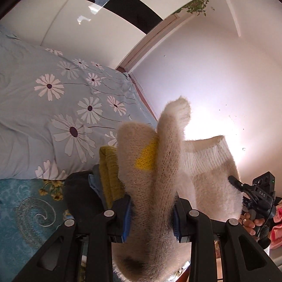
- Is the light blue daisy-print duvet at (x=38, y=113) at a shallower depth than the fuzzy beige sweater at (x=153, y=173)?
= no
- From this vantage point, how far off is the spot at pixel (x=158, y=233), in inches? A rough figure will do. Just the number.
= 3
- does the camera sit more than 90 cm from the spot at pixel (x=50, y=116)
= no
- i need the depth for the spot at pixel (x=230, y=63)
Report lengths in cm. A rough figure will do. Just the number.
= 134
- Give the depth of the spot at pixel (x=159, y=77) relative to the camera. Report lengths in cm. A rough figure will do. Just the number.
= 226
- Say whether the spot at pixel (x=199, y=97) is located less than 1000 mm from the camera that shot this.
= no
